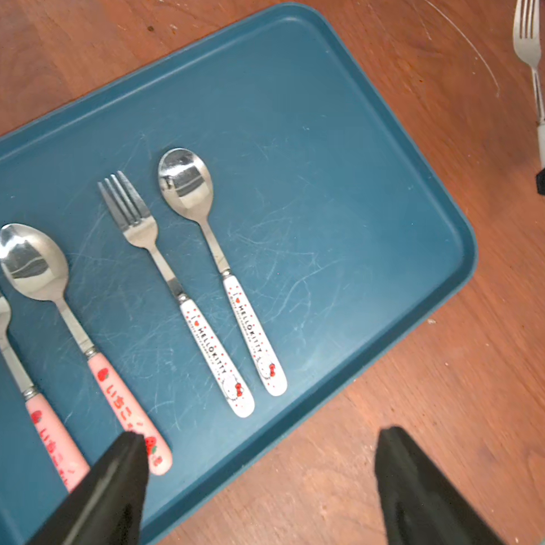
Input: How far in front of the tool tip does the spoon at (x=30, y=254) sit along the tool axis, ignoring sideways offset (meters)? Reply in plain English.
Output: In the pointing direction, the distance still to close between the jaws and the spoon at (x=30, y=254) is 0.151 m.
Input: I need to center on the blue tray at (x=342, y=228). Shift left or right? Reply in plain English.
Output: The blue tray at (x=342, y=228) lies to the gripper's right.
Input: Question for the scene: gripper goes 0.39 m ahead in its facing direction — is the blue tray at (x=342, y=228) still beyond it? Answer yes or no.
Output: No
Input: How far left or right of the fingertips is the spoon at (x=30, y=254) (meters)? Reply in plain English.
Output: The left-right offset of the spoon at (x=30, y=254) with respect to the end effector is 0.154 m to the left.
